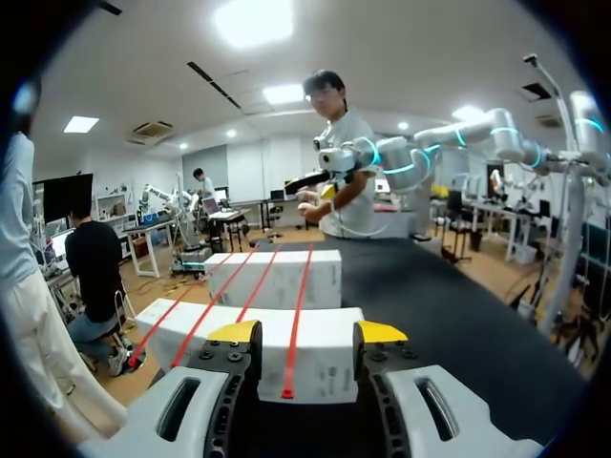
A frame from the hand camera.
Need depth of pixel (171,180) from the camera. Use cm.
It's roughly 478.2 centimeters from the lens.
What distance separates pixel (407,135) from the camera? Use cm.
Maybe 464.8 centimeters.
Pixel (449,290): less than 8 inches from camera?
No
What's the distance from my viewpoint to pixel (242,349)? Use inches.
Somewhere near 2.9 inches.
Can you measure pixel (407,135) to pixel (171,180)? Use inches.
Looks like 270.2 inches.
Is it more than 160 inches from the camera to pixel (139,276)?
No
